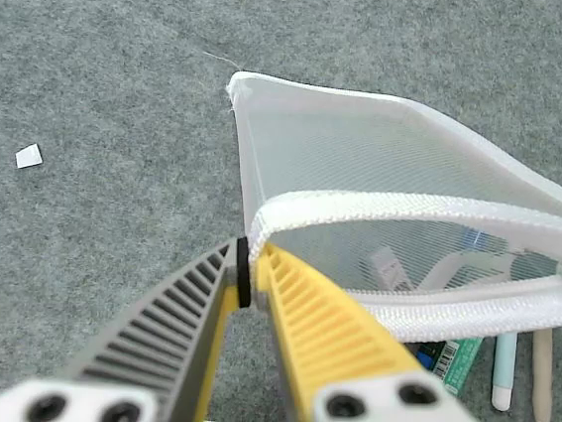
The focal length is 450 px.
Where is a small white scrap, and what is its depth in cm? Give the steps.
Pixel: (30, 154)
Opposite edges: (15, 158), (40, 153)
Apparent span = sqrt((40 - 15)^2 + (158 - 153)^2) = 25 px
Physical span: about 1.5 cm
Depth = focal length * physical span / apparent span = 450 * 1.5 / 25 = 27.0 cm
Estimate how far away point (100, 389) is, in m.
0.072
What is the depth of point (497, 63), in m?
0.334
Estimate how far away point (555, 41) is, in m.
0.344
